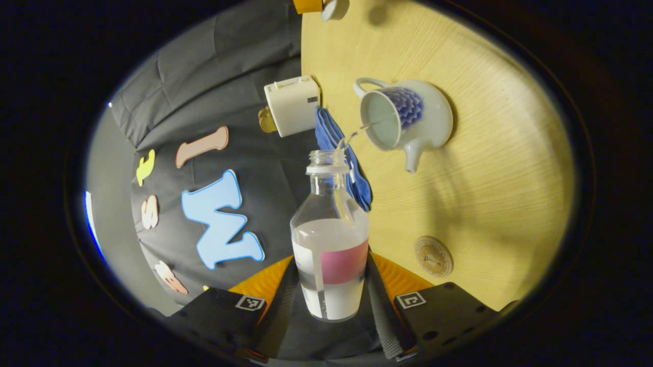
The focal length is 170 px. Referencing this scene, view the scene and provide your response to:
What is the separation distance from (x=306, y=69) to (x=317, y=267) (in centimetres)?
67.5

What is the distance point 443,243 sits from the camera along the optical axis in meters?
0.192

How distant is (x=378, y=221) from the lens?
1.404 feet

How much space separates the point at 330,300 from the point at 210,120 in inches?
36.35

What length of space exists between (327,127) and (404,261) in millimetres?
482

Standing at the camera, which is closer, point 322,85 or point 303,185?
point 322,85

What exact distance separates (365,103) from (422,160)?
125mm

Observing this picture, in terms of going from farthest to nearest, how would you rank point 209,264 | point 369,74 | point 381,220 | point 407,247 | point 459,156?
point 209,264 > point 381,220 > point 407,247 > point 369,74 > point 459,156

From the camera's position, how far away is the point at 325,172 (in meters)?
0.112

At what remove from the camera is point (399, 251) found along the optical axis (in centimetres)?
35.6

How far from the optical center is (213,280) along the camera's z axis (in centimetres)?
46.6

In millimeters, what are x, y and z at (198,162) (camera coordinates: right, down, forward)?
(-596, -123, 575)

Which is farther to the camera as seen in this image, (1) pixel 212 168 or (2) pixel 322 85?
(1) pixel 212 168

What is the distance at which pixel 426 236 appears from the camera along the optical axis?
0.764ft

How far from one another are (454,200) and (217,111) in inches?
37.22

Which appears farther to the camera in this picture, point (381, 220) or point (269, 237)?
point (269, 237)

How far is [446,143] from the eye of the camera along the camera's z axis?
0.141 metres

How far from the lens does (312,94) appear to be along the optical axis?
43.9 cm

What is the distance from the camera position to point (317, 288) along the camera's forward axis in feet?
0.348

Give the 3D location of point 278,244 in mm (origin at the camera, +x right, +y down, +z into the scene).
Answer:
(-174, 242, 538)

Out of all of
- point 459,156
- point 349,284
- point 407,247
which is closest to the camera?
point 349,284

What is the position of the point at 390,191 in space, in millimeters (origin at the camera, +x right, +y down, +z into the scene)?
(131, 13, 320)

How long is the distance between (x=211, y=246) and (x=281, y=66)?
98.5cm
